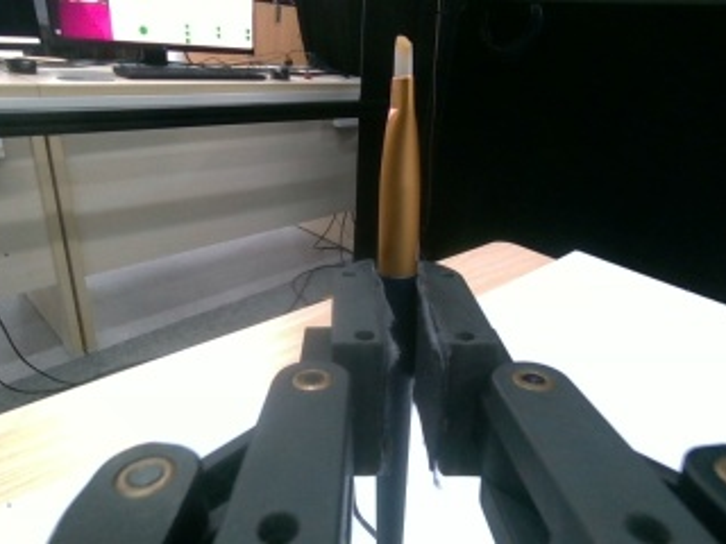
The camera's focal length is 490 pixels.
Which is closest to the camera between point (491, 230) and point (611, 381)? -> point (611, 381)
Which is closest to the camera between point (697, 250) and point (311, 123)? -> point (697, 250)
Which is closest to the camera between point (252, 189) and point (85, 230)? -> point (85, 230)
From this vantage point, how far off is point (46, 520)? (Unit: metres) -> 0.23
What's the as-the-crow-flies distance from point (252, 189) to point (311, 123)? (Unit: metres) -> 0.31
So how far is point (491, 230) from point (697, 250)? (Unit: metres) -> 0.53
